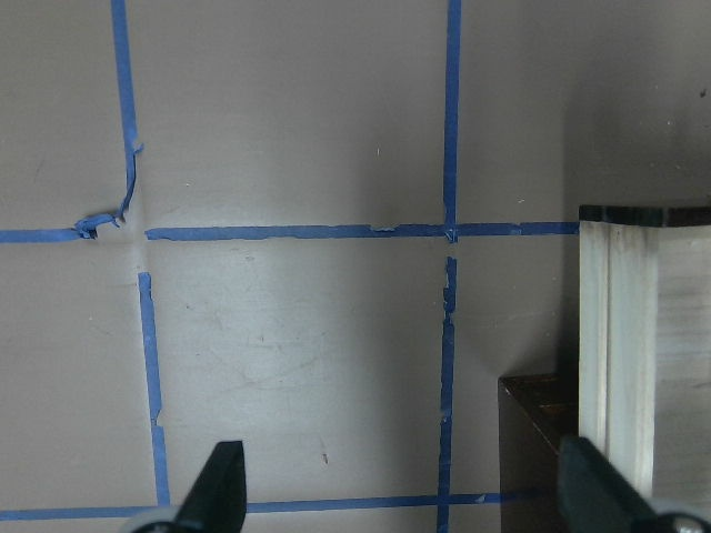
the spot at (294,29) camera depth: 37.7 cm
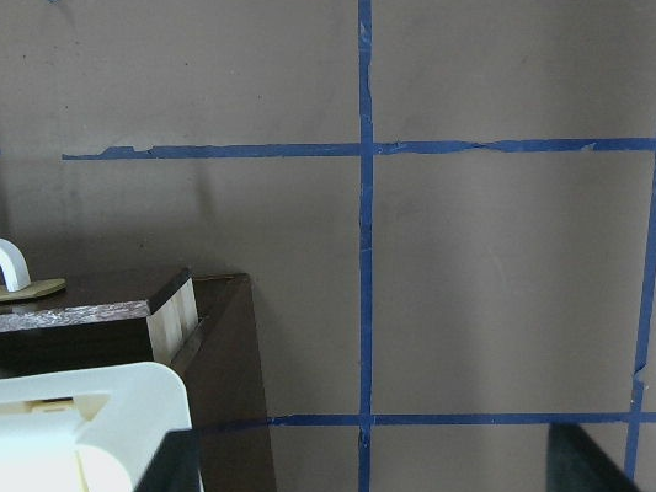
the spot at (35,26) camera depth: 44.7 cm
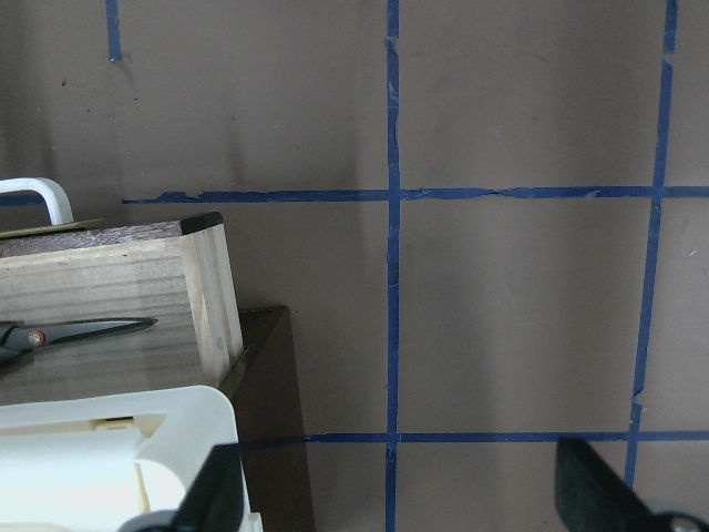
the spot at (463,456) camera depth: 51.5 cm
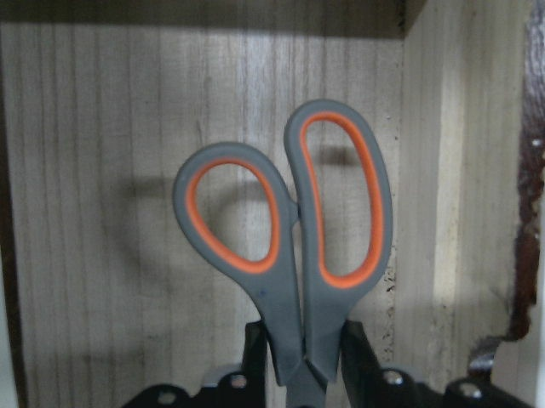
the spot at (216,131) camera depth: 17.8 cm
